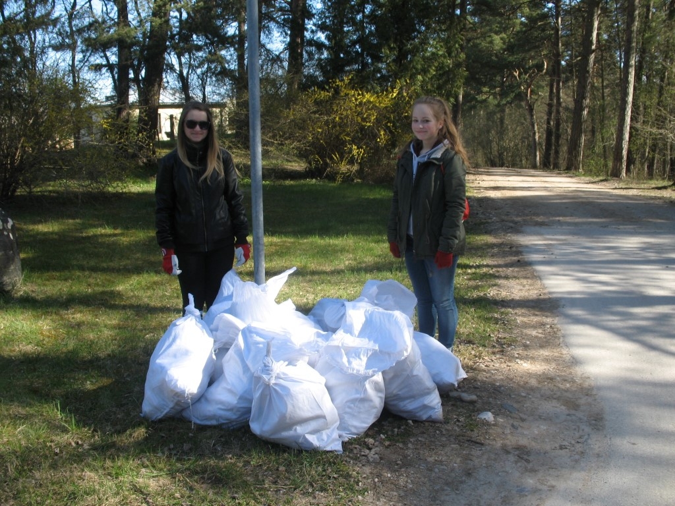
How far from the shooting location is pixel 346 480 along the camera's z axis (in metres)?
2.84

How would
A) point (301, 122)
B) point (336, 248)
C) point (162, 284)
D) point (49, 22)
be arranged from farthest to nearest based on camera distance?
point (301, 122) → point (49, 22) → point (336, 248) → point (162, 284)

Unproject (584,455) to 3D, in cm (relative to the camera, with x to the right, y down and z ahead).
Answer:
(123, 101, 304)

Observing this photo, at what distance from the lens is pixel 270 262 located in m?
7.91

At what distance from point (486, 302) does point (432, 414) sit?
2741mm

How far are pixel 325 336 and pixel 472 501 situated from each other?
4.11 ft

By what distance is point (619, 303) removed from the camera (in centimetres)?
576

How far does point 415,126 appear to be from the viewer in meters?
3.74

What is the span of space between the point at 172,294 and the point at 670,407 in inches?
182

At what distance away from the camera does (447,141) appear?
150 inches

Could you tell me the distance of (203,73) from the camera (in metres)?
20.2

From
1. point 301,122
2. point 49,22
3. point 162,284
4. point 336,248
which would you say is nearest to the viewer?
point 162,284

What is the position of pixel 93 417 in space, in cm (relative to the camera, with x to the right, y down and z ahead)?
(-138, 93, 345)

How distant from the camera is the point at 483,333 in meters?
4.97

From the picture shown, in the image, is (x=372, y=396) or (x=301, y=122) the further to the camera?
(x=301, y=122)

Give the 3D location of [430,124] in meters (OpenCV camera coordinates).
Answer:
(0.57, -0.79, 3.73)

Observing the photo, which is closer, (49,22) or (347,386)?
(347,386)

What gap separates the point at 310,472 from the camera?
2.89 m

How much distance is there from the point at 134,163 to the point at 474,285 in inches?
375

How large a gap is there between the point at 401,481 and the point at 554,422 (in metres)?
1.08

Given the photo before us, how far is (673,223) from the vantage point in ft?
34.1

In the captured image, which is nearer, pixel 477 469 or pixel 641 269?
pixel 477 469

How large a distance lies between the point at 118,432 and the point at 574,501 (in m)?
2.29
